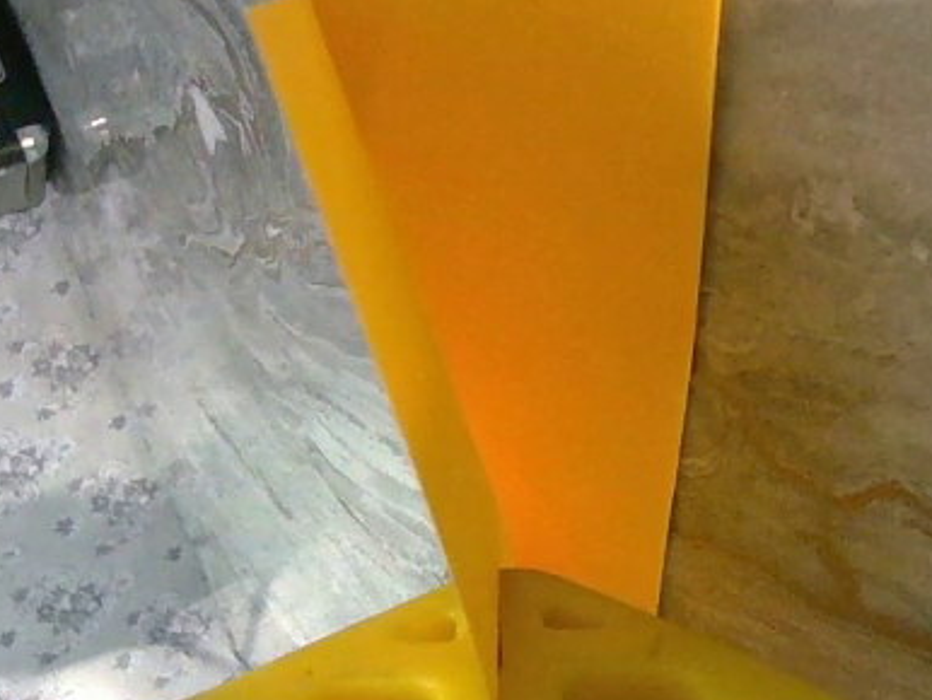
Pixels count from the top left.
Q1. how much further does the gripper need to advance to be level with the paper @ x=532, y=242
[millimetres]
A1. 16 mm

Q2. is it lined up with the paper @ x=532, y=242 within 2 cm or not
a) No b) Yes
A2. a) No

